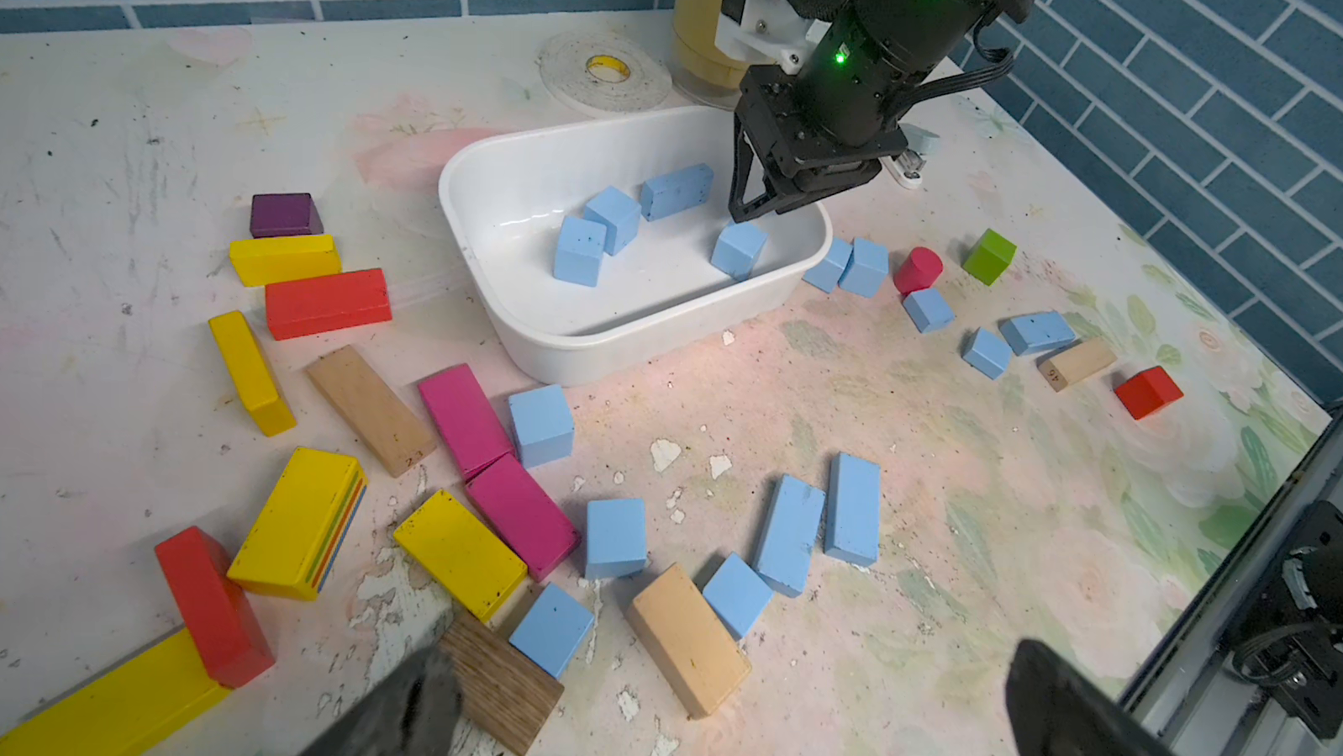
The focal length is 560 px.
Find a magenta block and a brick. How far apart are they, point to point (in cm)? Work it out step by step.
Magenta block: at (462, 418), depth ≈ 31.1 cm
Brick: at (677, 191), depth ≈ 43.4 cm
Difference in the image plane ≈ 18.0 cm
Depth difference = 43.4 − 31.1 = 12.3 cm
Distance = √(difference in the image plane² + depth difference²) = √(18.0² + 12.3²) = 21.8 cm
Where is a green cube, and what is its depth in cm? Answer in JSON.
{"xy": [989, 254], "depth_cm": 50.6}
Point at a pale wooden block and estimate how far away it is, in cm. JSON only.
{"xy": [692, 642], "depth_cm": 26.7}
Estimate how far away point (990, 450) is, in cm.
41.6
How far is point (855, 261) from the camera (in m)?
0.44
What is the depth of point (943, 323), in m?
0.47
